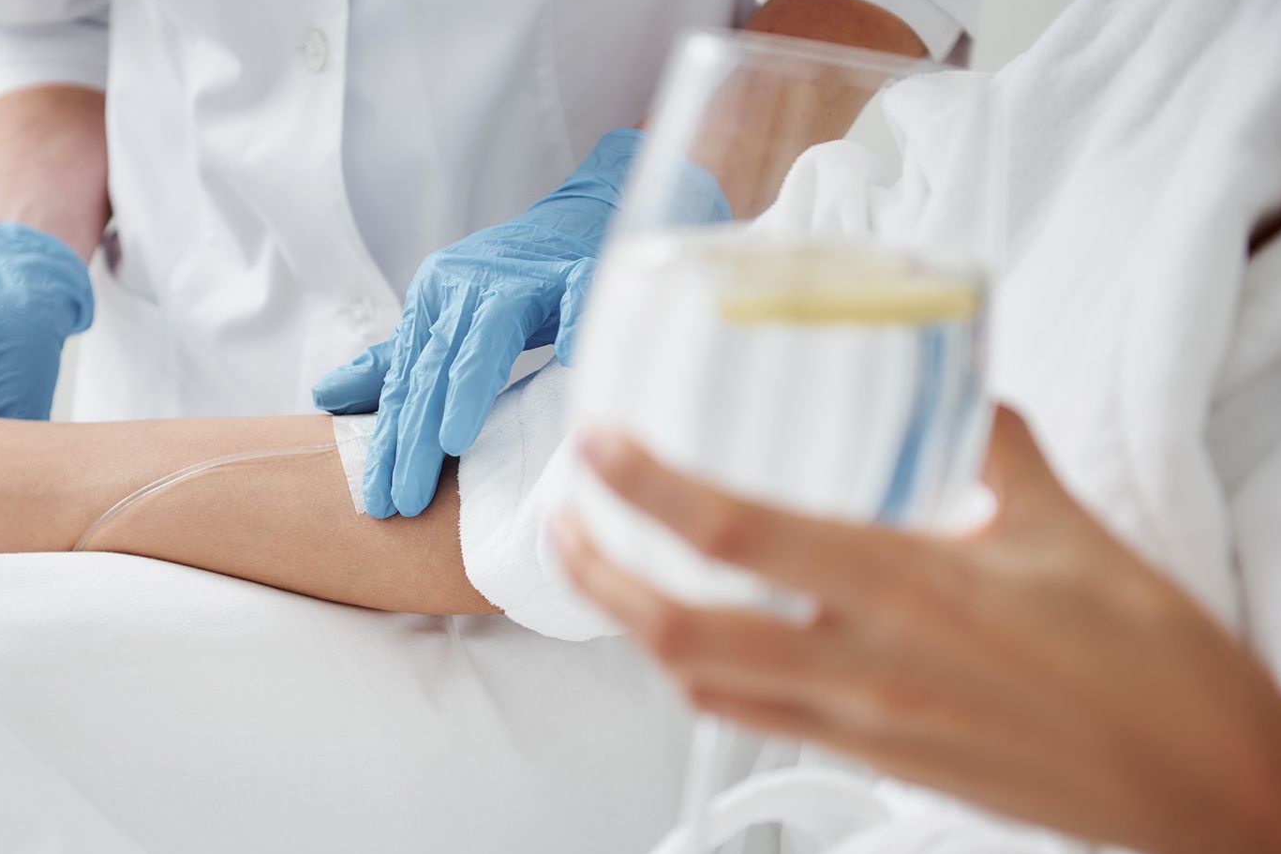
(1) To pick up the clear iv tube, how wide is it across, in m? Answer in a sentence.
Solution: Measured across, the clear iv tube comes to 0.004 meters.
(2) What's the distance to the blue nitrile glove @ (488, 322) from the camera position, in m? Answer in a sentence.
Solution: The blue nitrile glove @ (488, 322) has a depth from the camera of 0.647 meters.
(3) Find the real distance, not the image one, between the clear iv tube @ (191, 473) and the blue nitrile glove @ (488, 322). Give it in m. Answer in a sentence.
Solution: Between the clear iv tube @ (191, 473) and the blue nitrile glove @ (488, 322), the distance is 0.118 meters.
(4) Please tell me the depth of the clear iv tube as seen from the camera. Give it in m. Answer in a sentence.
Solution: The depth of the clear iv tube is 0.685 meters.
